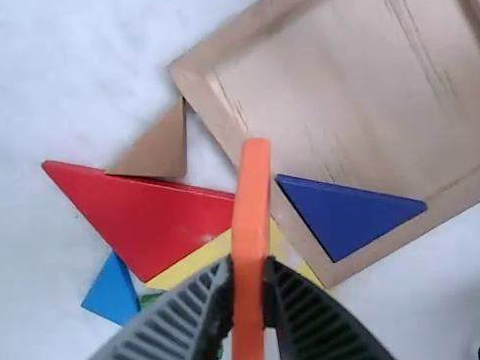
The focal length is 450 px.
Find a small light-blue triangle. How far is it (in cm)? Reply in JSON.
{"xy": [111, 292], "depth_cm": 21.4}
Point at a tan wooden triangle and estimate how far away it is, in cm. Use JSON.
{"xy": [156, 144], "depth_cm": 19.2}
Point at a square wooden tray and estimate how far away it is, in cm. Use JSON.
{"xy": [375, 75], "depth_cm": 18.6}
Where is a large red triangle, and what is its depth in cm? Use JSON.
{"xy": [148, 209], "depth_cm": 19.9}
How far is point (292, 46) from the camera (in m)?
0.18
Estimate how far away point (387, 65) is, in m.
0.18
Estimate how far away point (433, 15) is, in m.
0.18
